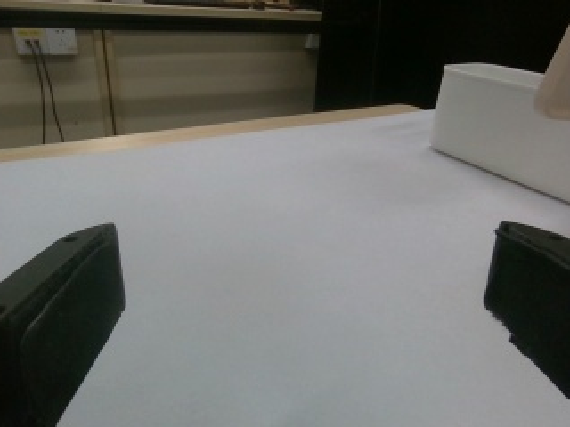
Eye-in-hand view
<question>How far does the spot at pixel column 257, row 273 sit from the bin at column 529, row 141?
A: 4.8 cm
B: 16.5 cm
C: 8.9 cm
D: 30.5 cm</question>
<answer>D</answer>
<question>What's the z-distance of the spot at pixel column 212, row 385 from the camera?
A: 17.6 cm
B: 40.6 cm
C: 26.7 cm</question>
<answer>A</answer>
<question>Pick the farther one: the bin at column 529, row 141 or the spot at pixel column 282, row 241.
A: the bin at column 529, row 141
B: the spot at pixel column 282, row 241</question>
<answer>A</answer>
<question>Between the spot at pixel column 271, row 257 and the spot at pixel column 480, row 54, which is nearer the lens?
A: the spot at pixel column 480, row 54
B: the spot at pixel column 271, row 257</question>
<answer>B</answer>
<question>Find the real distance, not the image one, between the spot at pixel column 355, row 305 and the spot at pixel column 212, row 385.
A: 84.3 cm
B: 9.6 cm
C: 19.8 cm
D: 40.9 cm</question>
<answer>B</answer>
<question>the depth at the spot at pixel column 355, row 305?
A: 23.1 cm
B: 34.5 cm</question>
<answer>A</answer>
